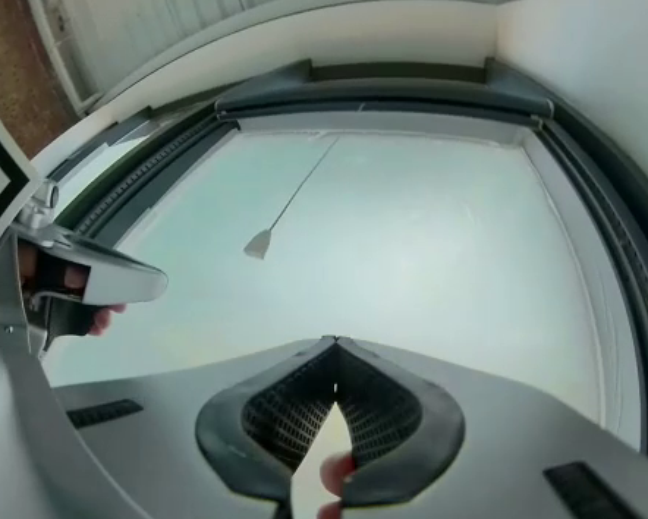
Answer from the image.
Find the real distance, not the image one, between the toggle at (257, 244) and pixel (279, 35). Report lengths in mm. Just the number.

1248

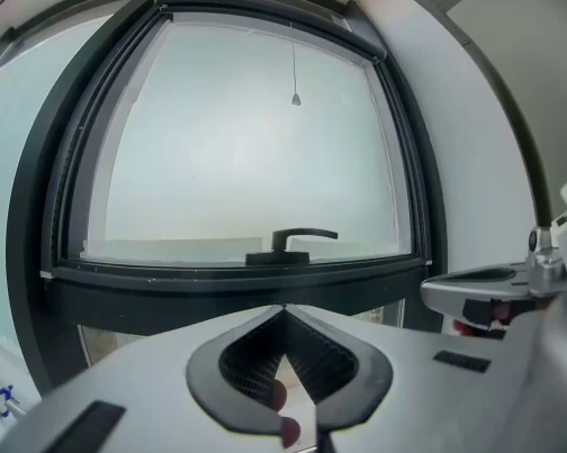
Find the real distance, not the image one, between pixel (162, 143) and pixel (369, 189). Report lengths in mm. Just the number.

491

